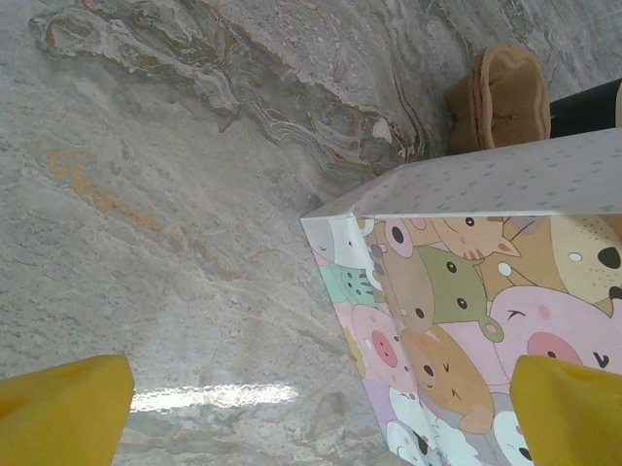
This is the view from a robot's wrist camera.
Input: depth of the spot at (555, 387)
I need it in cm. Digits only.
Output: 7.7
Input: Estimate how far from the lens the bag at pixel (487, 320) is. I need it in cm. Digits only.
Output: 16.9
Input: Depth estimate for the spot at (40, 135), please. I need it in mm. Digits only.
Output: 179
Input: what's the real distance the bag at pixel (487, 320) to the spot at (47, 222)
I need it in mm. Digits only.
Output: 210
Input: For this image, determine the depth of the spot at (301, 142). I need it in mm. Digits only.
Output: 261
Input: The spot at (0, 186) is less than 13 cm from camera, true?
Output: no
